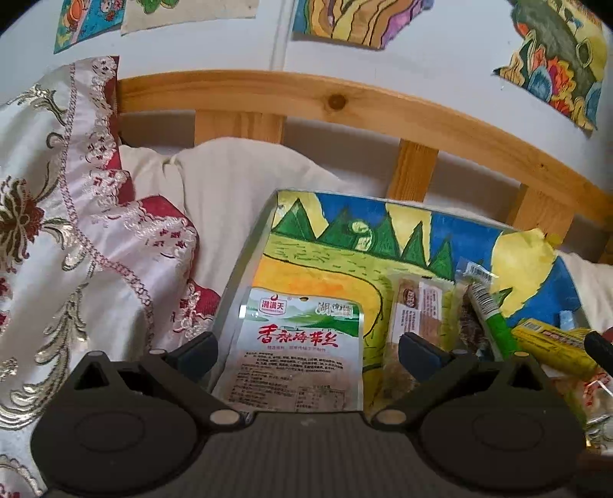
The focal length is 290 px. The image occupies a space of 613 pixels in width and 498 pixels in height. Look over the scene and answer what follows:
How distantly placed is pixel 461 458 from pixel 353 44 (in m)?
0.409

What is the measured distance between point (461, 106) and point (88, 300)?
0.459 metres

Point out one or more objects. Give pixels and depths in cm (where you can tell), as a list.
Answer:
- yellow packet [551, 345]
- cream pillow [230, 184]: 26.9 cm
- green stick snack [494, 326]: 17.2 cm
- silver-green seaweed snack packet [299, 345]: 19.7 cm
- clear-wrapped brown bar [413, 318]
- embroidered satin cover [57, 249]

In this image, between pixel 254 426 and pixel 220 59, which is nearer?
pixel 254 426

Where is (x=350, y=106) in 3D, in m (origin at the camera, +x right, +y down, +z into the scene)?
(0.047, -0.177, 0.278)

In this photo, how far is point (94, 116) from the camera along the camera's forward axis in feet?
0.718

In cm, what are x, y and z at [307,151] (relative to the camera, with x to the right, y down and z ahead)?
(-0.1, -14.2, 33.1)

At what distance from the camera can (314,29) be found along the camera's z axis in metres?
0.277

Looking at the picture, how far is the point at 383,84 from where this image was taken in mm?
310

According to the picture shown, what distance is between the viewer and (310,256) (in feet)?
0.882

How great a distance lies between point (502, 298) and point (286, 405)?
23.9 centimetres

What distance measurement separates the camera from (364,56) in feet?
0.959

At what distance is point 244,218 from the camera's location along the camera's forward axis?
26.0 cm

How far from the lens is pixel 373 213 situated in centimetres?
29.1

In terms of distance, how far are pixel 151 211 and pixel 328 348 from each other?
177 mm

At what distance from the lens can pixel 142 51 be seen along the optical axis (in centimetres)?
30.0

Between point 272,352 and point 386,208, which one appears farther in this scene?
point 386,208

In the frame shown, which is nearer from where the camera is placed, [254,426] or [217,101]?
[254,426]
